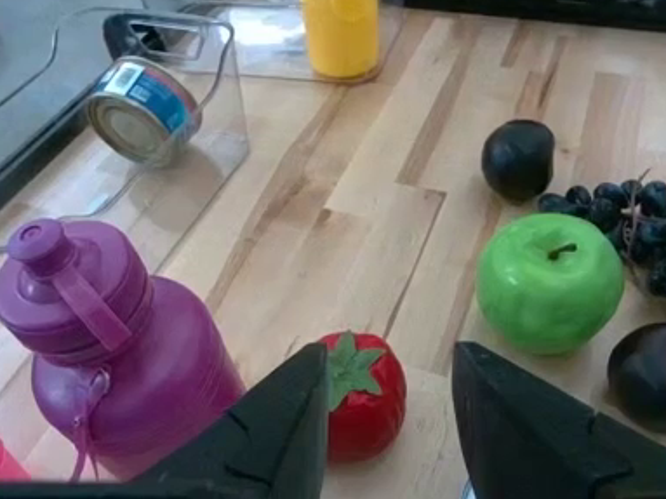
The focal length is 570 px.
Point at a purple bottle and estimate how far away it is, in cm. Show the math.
Location: (138, 383)
Edge pixels: (31, 373), (194, 295)
Size in the image = sqrt((194 - 31)**2 + (373 - 295)**2) = 181 px
Actual size ~ 6.5 cm
Depth = focal length * actual size / size in the image = 570 * 6.5 / 181 = 20.5 cm
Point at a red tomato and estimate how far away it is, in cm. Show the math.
Location: (366, 371)
Edge pixels: (361, 335), (369, 456)
Size in the image = sqrt((369 - 361)**2 + (456 - 335)**2) = 121 px
Actual size ~ 6.1 cm
Depth = focal length * actual size / size in the image = 570 * 6.1 / 121 = 28.7 cm
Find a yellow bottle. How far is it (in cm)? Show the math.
Location: (355, 56)
Edge pixels: (303, 12), (378, 12)
Size in the image = 378 - 303 = 75 px
Actual size ~ 7.0 cm
Depth = focal length * actual size / size in the image = 570 * 7.0 / 75 = 53.2 cm
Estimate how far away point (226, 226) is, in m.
0.444
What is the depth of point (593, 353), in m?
0.342
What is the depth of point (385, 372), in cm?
28.4
